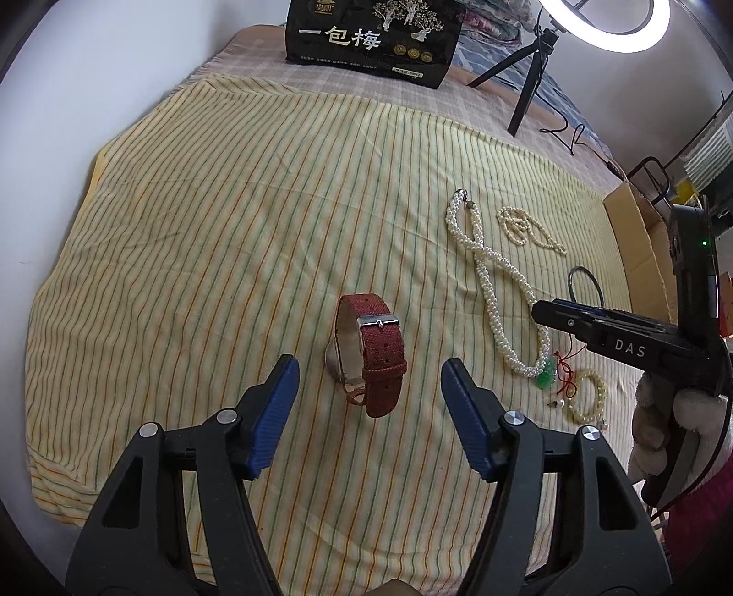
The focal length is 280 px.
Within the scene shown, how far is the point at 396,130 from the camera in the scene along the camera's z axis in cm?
26.0

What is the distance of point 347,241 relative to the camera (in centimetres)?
19.6

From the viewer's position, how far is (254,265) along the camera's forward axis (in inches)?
6.85

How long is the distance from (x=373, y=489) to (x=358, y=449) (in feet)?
0.093

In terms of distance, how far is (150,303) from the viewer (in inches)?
5.75

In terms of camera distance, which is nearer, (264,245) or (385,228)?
(264,245)

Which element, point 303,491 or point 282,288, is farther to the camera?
point 282,288

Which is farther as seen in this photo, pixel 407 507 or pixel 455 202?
pixel 455 202

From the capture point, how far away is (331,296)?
0.587 feet

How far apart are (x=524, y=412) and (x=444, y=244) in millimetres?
148

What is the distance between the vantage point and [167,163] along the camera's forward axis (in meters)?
0.184

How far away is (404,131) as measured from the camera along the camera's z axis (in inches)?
10.31

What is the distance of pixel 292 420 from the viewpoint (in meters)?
0.146

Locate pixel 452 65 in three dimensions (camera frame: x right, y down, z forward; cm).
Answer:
(16.6, -43.9, 40.7)

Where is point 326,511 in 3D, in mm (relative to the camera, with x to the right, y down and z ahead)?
(-24, 132, 128)

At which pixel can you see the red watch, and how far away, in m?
(369, 348), 0.120 m

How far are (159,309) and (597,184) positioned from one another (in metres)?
0.642

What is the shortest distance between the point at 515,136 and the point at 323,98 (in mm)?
287
